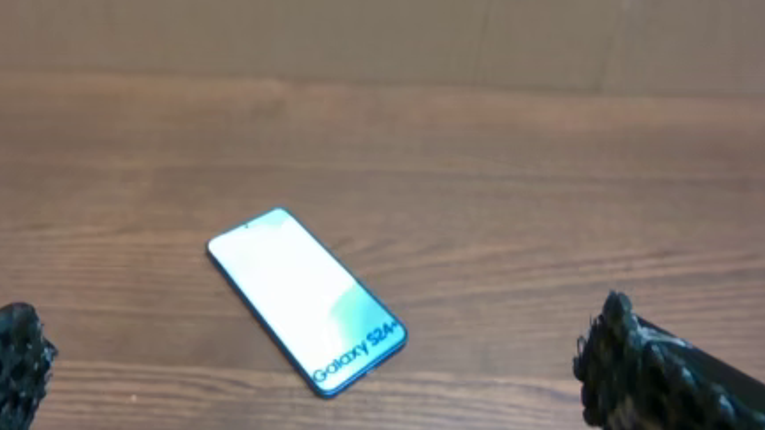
how far forward must the claw go to be level with the phone
A rough figure will do.
Answer:
22 cm
